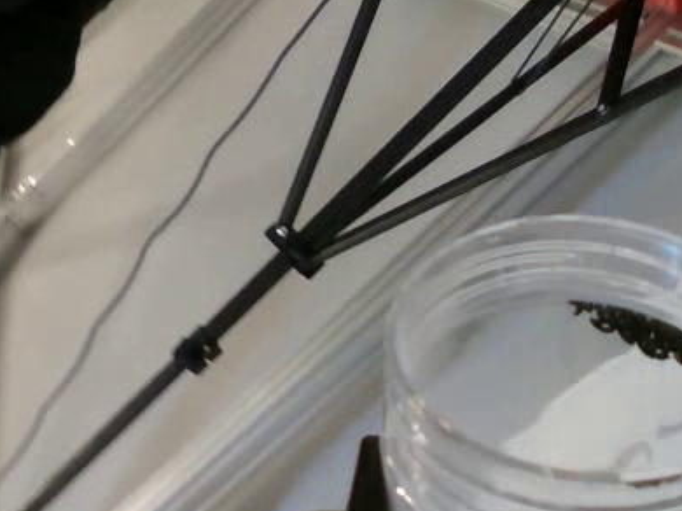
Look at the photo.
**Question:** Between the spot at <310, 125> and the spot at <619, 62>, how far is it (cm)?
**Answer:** 109 cm

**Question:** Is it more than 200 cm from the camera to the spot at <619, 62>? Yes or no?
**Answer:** no

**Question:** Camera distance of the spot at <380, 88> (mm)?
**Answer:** 1791 mm

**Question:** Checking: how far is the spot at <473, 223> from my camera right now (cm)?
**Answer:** 114 cm

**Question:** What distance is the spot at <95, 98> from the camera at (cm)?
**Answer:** 310 cm

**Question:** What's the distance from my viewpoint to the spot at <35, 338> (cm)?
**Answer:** 225 cm

